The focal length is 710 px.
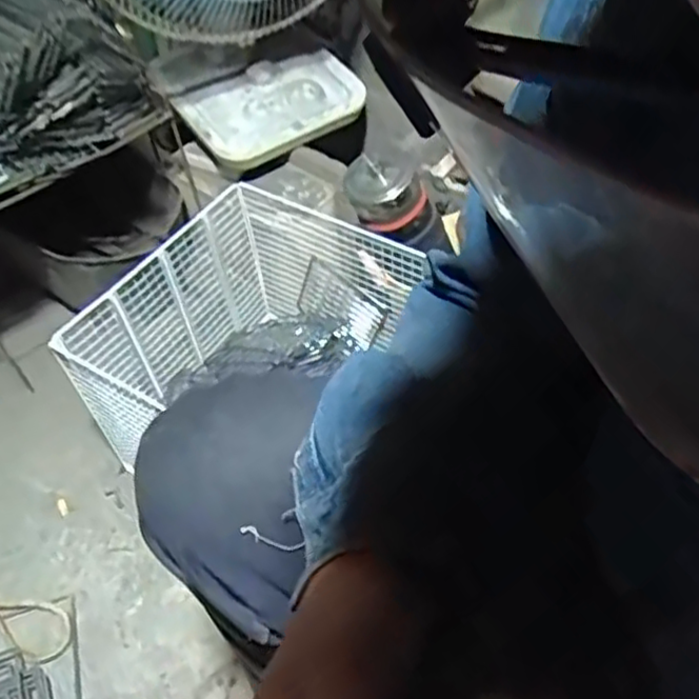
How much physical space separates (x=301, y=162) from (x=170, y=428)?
0.649m

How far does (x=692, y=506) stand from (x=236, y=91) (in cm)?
84.0

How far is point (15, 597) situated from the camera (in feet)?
2.612

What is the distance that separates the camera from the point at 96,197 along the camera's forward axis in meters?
0.942

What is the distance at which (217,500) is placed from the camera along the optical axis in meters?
0.365

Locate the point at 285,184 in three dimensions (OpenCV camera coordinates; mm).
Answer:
(-87, -226, 968)

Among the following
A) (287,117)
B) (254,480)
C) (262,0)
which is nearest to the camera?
(254,480)

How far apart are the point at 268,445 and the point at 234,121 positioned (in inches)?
27.28

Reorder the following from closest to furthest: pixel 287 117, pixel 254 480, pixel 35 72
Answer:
pixel 254 480
pixel 35 72
pixel 287 117

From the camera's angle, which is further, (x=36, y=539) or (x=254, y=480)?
(x=36, y=539)

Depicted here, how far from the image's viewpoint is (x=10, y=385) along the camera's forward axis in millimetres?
972

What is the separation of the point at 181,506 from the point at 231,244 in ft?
1.910

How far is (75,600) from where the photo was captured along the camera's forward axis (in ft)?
2.621

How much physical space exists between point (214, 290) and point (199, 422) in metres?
0.547

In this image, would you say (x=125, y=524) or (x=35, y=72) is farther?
(x=125, y=524)

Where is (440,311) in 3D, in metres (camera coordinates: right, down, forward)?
(0.050, -0.021, 0.385)

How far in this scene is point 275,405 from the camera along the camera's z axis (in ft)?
1.314

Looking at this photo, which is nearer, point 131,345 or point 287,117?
point 131,345

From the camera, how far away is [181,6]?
799 millimetres

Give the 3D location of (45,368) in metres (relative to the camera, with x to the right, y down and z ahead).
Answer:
(-0.434, 0.028, 1.010)

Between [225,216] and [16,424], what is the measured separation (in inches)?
16.15

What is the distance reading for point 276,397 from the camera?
0.407m

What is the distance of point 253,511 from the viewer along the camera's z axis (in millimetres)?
367
